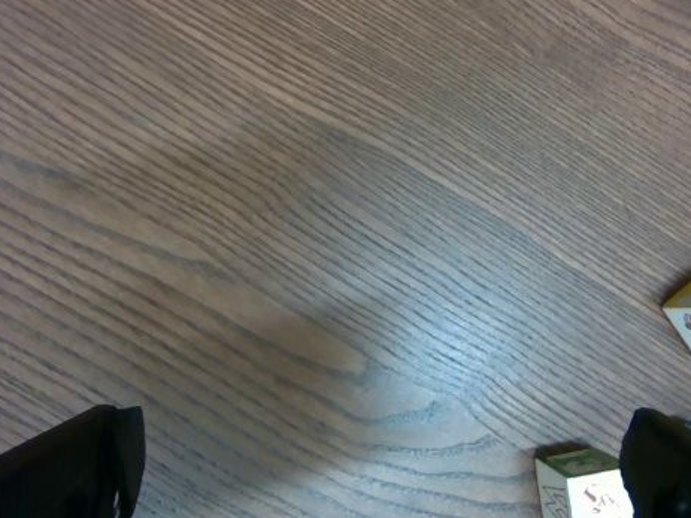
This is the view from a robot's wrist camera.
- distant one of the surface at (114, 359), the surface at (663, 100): The surface at (663, 100)
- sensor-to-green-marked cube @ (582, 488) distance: 19.2 cm
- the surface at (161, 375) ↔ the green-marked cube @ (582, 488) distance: 18.3 cm
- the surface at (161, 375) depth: 21.1 cm
